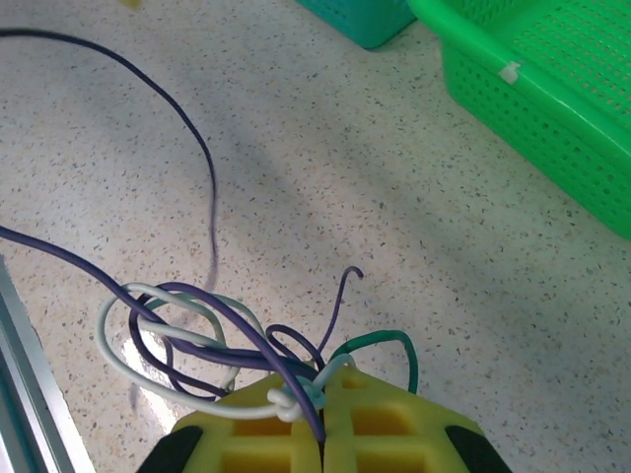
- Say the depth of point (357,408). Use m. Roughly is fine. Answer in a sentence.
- It's roughly 0.07 meters from the lens.
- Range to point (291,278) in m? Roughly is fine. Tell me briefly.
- Approximately 0.27 meters.
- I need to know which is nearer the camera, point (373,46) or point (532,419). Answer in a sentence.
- Point (532,419) is closer to the camera.
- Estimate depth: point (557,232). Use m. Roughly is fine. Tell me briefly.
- Roughly 0.25 meters.
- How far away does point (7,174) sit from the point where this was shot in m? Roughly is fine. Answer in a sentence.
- The depth is 0.34 meters.
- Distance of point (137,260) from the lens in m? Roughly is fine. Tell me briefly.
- Looks like 0.29 meters.
